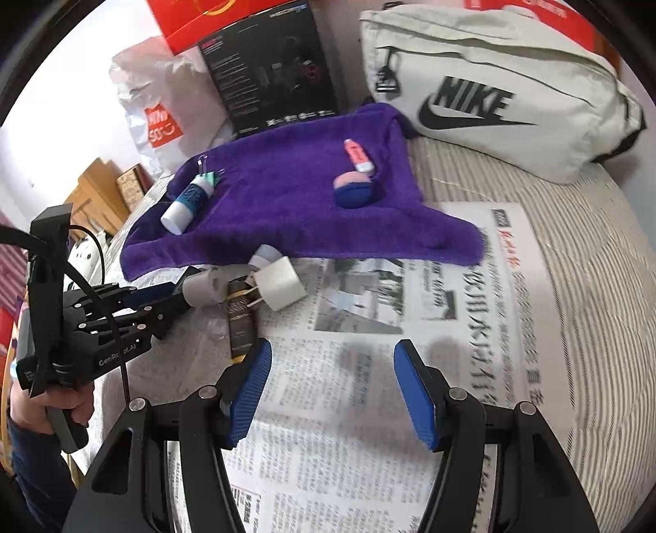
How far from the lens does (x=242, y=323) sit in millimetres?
174

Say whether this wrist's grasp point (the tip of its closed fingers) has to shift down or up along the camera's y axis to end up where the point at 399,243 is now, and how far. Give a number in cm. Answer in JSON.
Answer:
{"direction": "up", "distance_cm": 6.2}

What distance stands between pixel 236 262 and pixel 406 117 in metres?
0.27

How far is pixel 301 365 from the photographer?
0.16 meters

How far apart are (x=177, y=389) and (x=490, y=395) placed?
0.22 metres

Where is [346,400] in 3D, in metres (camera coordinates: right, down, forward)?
(0.008, 0.072, 0.136)

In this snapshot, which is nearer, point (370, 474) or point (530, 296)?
point (370, 474)

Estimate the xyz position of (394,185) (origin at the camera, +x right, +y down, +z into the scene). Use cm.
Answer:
(5.5, -8.4, 21.3)

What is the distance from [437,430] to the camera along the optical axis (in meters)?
0.06

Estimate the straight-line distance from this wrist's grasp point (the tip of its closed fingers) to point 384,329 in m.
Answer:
0.04

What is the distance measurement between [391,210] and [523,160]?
20.6cm

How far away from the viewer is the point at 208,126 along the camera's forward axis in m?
0.37

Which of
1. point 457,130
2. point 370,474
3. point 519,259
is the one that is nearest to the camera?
point 370,474

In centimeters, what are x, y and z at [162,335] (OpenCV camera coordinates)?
(-15.8, 5.2, 19.1)

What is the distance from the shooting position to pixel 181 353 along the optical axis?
0.590 feet

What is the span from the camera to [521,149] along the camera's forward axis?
0.20 meters

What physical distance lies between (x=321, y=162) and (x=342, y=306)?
7.56 inches

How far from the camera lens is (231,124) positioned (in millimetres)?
404

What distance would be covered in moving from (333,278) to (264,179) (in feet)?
0.59

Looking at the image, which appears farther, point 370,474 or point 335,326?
point 335,326

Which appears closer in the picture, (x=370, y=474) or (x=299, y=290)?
(x=370, y=474)

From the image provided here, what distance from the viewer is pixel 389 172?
239 mm

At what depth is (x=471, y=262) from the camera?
16.4 cm

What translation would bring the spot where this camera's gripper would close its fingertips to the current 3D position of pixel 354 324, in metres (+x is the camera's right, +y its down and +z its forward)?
(0.013, -0.006, 0.037)

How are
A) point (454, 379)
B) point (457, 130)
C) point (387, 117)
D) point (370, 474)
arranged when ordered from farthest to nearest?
point (387, 117), point (457, 130), point (454, 379), point (370, 474)

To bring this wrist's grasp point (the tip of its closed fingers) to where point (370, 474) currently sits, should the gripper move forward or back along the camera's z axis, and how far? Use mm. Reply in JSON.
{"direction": "back", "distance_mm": 22}

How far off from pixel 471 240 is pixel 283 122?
1.292 ft
